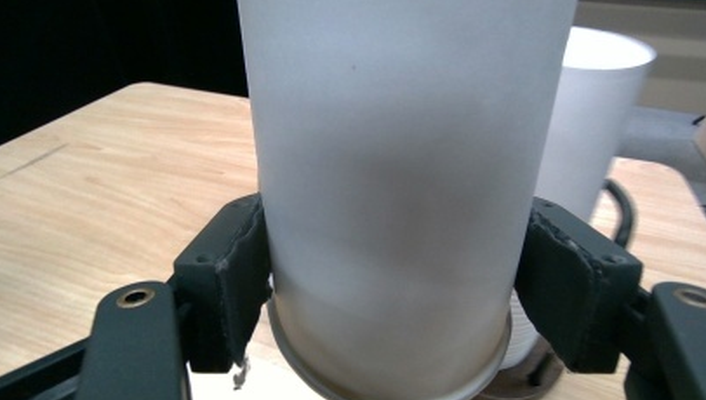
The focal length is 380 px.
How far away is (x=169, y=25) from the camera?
1340 mm

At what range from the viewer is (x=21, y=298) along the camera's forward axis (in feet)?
0.980

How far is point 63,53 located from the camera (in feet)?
3.768

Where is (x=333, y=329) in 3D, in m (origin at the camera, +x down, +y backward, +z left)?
(0.026, -0.076, 0.004)

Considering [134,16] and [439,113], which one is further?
[134,16]

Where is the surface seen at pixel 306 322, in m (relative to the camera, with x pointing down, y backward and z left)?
(0.026, -0.080, 0.010)

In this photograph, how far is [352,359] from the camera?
0.077 metres

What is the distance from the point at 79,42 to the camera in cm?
118.5

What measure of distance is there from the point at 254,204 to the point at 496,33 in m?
0.063

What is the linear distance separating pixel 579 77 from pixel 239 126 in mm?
458

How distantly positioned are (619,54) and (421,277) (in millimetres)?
138

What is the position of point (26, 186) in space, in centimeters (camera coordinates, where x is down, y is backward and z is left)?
(-1.4, -41.4, 35.7)

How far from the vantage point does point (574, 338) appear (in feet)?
0.234

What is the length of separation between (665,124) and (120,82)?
98.87 inches

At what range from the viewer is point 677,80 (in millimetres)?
1246

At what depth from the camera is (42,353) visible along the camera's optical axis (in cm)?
26.2

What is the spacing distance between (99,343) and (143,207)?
37.6 cm

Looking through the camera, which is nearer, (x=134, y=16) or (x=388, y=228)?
(x=388, y=228)

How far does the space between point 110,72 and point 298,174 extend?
1.566 m

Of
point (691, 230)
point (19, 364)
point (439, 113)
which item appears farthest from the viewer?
point (691, 230)

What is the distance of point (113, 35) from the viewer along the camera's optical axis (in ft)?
4.200

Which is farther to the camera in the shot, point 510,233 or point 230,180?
point 230,180

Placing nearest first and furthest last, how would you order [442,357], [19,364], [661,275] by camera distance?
[442,357], [19,364], [661,275]
